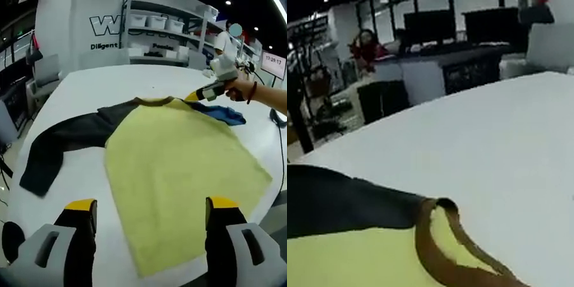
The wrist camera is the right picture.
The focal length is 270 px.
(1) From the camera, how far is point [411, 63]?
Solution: Approximately 222.0 centimeters
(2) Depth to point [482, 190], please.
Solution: Approximately 27.7 centimeters
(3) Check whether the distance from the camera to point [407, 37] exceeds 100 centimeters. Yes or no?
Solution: Yes
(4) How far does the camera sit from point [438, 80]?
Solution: Approximately 206.0 centimeters
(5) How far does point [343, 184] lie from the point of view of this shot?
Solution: Approximately 33.7 centimeters
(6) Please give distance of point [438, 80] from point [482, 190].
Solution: Approximately 186.2 centimeters
